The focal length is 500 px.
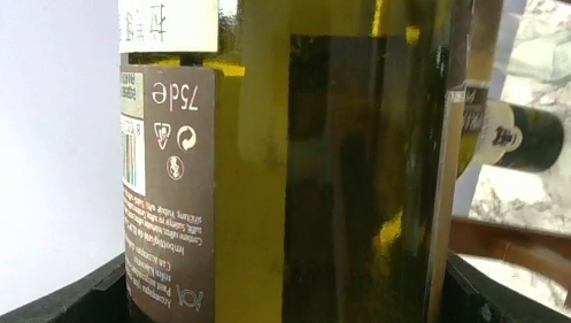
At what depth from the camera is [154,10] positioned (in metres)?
0.08

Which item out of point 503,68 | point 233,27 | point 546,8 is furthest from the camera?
point 503,68

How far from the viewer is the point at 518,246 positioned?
1.197 ft

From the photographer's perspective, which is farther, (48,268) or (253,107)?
(48,268)

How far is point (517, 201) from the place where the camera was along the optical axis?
0.60m

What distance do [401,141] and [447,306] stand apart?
0.05 metres

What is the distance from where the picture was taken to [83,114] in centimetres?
65.6

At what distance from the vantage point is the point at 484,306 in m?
0.09

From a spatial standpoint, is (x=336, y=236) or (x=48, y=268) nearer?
(x=336, y=236)

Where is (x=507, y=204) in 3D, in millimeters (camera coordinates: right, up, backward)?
(282, -54, -616)

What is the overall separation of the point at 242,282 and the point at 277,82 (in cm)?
3.2

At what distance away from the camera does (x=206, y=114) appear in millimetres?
76

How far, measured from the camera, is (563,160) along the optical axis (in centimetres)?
53.3

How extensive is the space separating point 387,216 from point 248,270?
2.5 cm

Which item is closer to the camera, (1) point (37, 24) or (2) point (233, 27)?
(2) point (233, 27)

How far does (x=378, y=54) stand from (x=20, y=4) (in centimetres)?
66.1

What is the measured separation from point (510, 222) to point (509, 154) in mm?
113

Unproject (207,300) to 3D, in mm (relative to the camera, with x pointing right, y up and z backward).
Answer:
(-13, -23, -81)

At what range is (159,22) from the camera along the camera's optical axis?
77 millimetres

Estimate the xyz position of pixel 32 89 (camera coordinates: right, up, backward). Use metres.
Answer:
(-0.316, 0.090, -0.642)

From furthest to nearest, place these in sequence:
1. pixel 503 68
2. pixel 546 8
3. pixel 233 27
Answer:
pixel 503 68, pixel 546 8, pixel 233 27

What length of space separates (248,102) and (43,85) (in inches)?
25.43

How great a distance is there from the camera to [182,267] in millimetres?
82
